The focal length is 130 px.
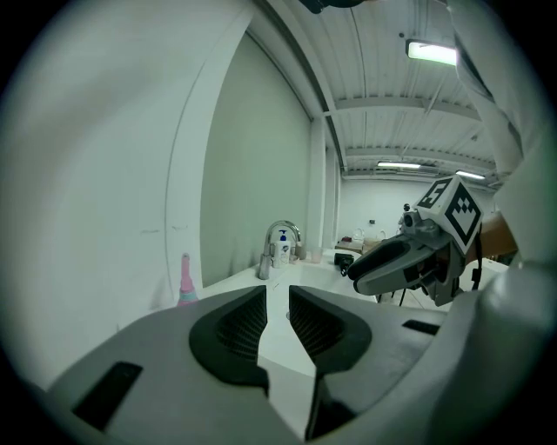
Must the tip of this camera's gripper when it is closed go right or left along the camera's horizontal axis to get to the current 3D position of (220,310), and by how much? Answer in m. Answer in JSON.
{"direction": "left", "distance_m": 0.040}

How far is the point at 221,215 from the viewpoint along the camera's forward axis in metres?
0.57

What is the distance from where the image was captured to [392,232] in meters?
3.66

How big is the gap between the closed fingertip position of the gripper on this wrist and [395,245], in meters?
0.18

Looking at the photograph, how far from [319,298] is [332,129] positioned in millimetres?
3155

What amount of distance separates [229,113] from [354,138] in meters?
3.42

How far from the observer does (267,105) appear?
2.631 feet

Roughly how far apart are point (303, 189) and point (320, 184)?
0.40 metres

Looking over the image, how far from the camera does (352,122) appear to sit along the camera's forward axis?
2.11 m

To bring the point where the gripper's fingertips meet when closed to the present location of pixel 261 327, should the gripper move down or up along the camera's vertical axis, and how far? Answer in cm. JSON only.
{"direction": "down", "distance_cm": 2.8}

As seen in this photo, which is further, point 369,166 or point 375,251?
point 369,166

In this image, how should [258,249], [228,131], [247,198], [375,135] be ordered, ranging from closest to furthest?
[228,131], [247,198], [258,249], [375,135]

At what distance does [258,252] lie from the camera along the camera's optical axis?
32.85 inches

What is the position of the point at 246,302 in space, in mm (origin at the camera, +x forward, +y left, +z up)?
(75, 20, -50)

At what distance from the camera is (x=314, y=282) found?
73.7 cm

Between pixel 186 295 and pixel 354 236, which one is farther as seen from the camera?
pixel 354 236

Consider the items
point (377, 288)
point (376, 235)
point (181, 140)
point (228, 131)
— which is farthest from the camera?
point (376, 235)

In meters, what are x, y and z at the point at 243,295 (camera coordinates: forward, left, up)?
(0.084, 0.024, -0.050)

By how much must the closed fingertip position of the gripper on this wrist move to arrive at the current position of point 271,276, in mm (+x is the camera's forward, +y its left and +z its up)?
(467, 40, -192)

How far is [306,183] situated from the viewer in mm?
1722

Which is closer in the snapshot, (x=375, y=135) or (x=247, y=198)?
(x=247, y=198)

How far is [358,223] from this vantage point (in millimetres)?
4176

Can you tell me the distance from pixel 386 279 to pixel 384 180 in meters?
5.43

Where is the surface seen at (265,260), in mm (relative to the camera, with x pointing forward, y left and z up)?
(545, 56, -158)

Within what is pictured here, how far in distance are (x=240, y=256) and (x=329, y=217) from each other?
247.9 cm

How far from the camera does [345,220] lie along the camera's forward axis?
436.7 cm

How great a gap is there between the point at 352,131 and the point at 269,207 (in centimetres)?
302.9
